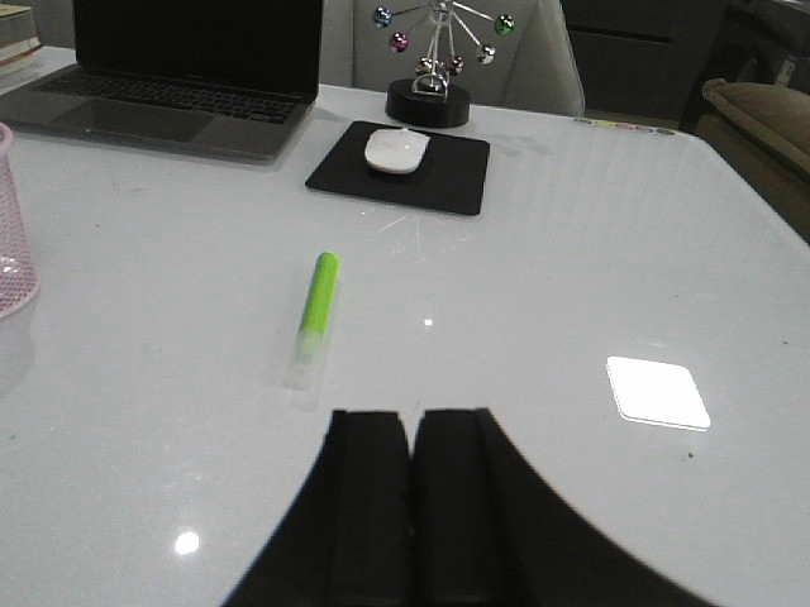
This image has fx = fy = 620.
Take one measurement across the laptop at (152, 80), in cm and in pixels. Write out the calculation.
Real size ≈ 31.6 cm
Endpoints: (36, 80), (317, 80)
Size in pixels = 317 − 36 = 281 px
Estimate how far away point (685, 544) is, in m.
0.29
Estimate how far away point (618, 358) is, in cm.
40.8
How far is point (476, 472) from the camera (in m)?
0.10
